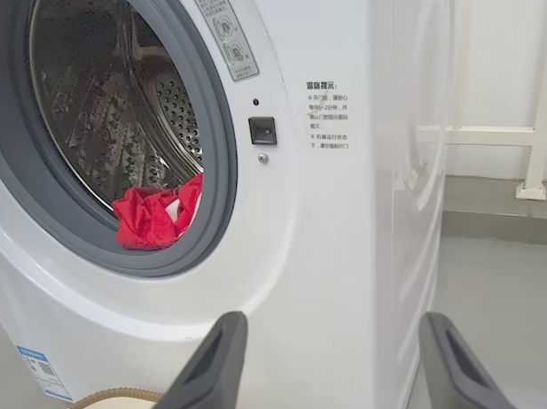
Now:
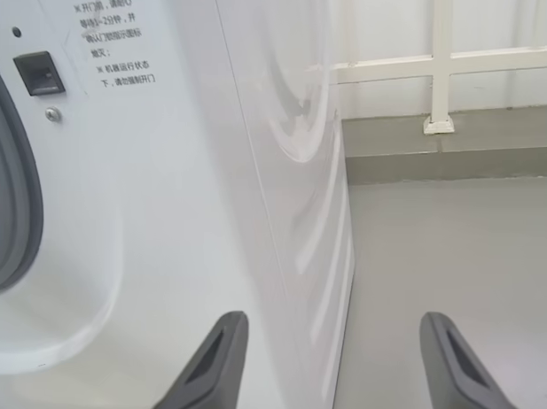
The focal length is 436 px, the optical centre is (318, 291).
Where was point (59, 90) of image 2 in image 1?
[273, 143]
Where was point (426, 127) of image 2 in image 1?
[519, 192]
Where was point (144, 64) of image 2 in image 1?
[344, 137]
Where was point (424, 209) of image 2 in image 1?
[506, 267]
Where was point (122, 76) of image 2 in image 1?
[326, 142]
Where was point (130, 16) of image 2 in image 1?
[344, 107]
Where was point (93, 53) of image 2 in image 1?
[311, 125]
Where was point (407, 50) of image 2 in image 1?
[510, 120]
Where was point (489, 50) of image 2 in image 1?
out of view
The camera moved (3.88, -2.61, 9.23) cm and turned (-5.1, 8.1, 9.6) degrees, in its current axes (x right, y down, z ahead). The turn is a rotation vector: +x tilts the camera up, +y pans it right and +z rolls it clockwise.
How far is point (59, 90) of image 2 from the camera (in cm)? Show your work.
Match in image 1: (273, 143)
Lens distortion: small
With the camera's turn undone = (273, 143) rotated by (5.1, -8.1, -9.6) degrees = (177, 109)
Parallax in x = 177 - 59 = 118 px
Pixels from centre = 177 - 318 = -141 px
Depth = (focal length * move right - pixels from centre * move ahead) / parallax = (436 * 3.88 - (-141) * 9.23) / 118 = (1691.68 - (-1301.43)) / 118 = 2993.11 / 118 = 25.4 cm
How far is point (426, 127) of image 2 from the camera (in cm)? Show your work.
Match in image 1: (519, 192)
Lens distortion: small
With the camera's turn undone = (519, 192) rotated by (5.1, -8.1, -9.6) degrees = (431, 130)
Parallax in x = 431 - 426 = 5 px, too small to triangulate
Depth by eye ≈ 115.8 cm
